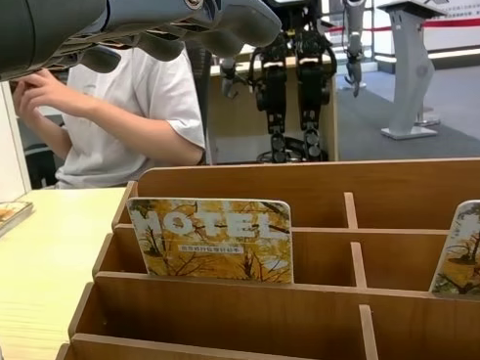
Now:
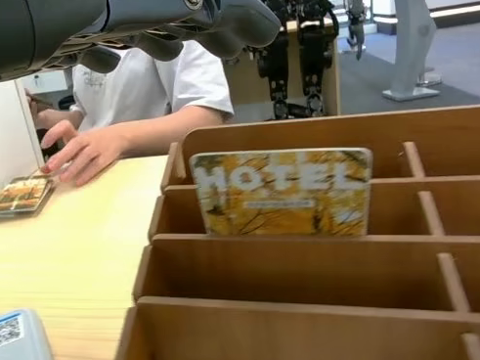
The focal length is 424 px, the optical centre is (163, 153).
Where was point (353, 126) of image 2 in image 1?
[297, 174]
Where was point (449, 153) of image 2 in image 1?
[388, 204]
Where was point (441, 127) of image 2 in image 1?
[380, 179]
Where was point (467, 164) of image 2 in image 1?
[405, 216]
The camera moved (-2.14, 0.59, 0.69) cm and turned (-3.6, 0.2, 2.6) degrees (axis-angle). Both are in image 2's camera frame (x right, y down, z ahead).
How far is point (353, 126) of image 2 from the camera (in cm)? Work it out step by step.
Match in image 1: (297, 174)
Lens distortion: small
Corrected for the turn = (297, 174) rotated by (3.6, -0.2, -2.6) degrees = (295, 141)
Disparity in x = 295 - 353 = -58 px
Pixels from centre = 295 - 163 = 132 px
Depth = (focal length * move right - pixels from centre * move ahead) / disparity = (424 * (-2.14) - 132 * 0.69) / (-58) = (-907.36 - 91.08) / (-58) = -998.44 / (-58) = 17.2 cm
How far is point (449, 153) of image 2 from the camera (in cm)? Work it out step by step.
Match in image 1: (388, 204)
Lens distortion: small
Corrected for the turn = (388, 204) rotated by (3.6, -0.2, -2.6) degrees = (386, 167)
Disparity in x = 386 - 449 = -63 px
Pixels from centre = 386 - 163 = 223 px
Depth = (focal length * move right - pixels from centre * move ahead) / disparity = (424 * (-2.14) - 223 * 0.69) / (-63) = (-907.36 - 153.87) / (-63) = -1061.23 / (-63) = 16.8 cm
